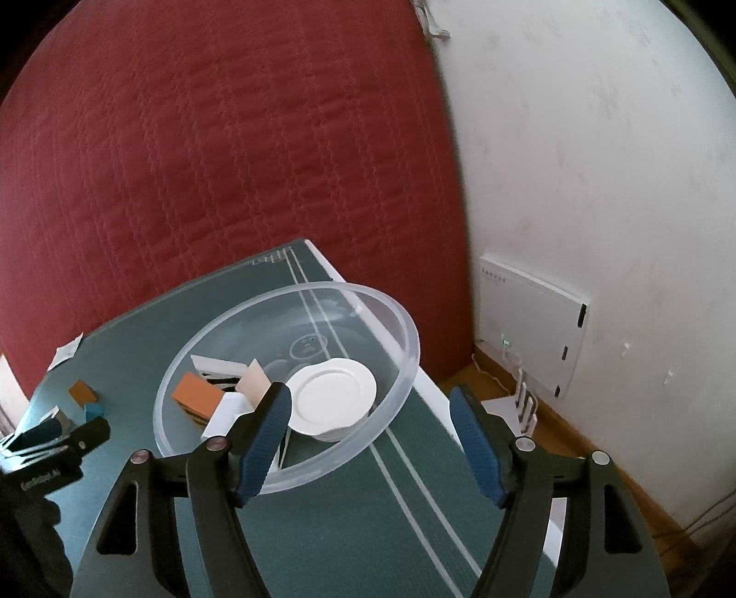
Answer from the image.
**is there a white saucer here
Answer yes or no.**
Yes.

